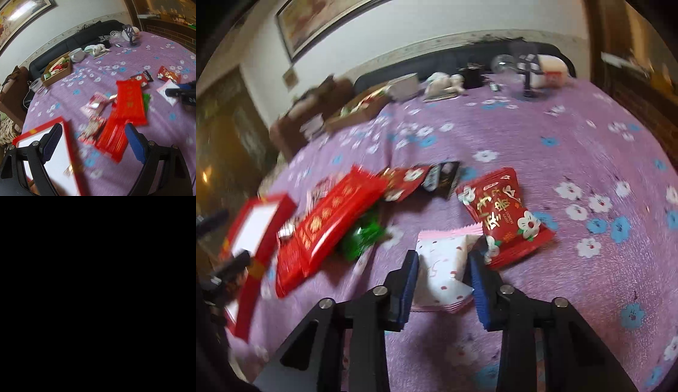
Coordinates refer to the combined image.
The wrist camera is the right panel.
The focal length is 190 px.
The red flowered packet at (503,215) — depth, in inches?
I'd say 4.7 inches.
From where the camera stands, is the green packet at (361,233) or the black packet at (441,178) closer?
The green packet is closer.
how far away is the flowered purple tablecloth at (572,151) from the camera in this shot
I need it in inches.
Its depth is about 6.8 inches.
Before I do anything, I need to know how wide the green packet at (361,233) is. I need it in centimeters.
About 2.4 centimeters.
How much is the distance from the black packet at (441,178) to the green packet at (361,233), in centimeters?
Just about 8.9 centimeters.
